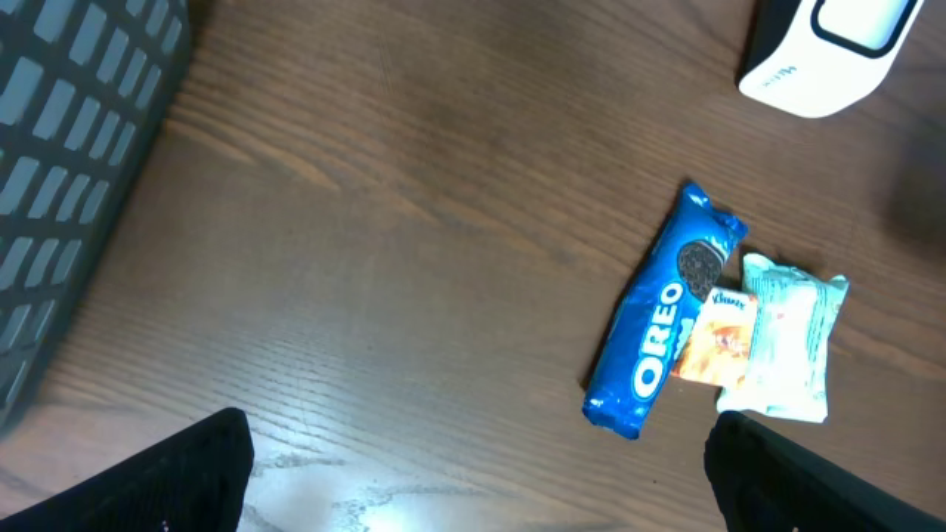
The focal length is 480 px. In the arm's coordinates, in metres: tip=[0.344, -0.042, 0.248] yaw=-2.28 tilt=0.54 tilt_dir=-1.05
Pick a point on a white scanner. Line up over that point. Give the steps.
White scanner: at (825, 45)
Going straight down, the gripper lands at: (404, 329)
Gap right in the image ≈ 0.289 m
Gap up in the image ≈ 0.206 m
Image right, in the arm's axes = (cos(yaw), sin(yaw)) = (cos(-2.28), sin(-2.28)) = (-0.651, -0.759)
Image up, in the arm's axes = (-sin(yaw), cos(yaw)) = (0.759, -0.651)
Move = gap right · image right + gap up · image up = 0.289 · (-0.651, -0.759) + 0.206 · (0.759, -0.651) = (-0.032, -0.353) m
Target = tip + move = (0.344, -0.042) + (-0.032, -0.353) = (0.312, -0.395) m
Length of the move = √((-0.032)² + (-0.353)²) = 0.354 m
Lined up before moving (within 0.02 m)? 0.354 ≥ 0.02, so no
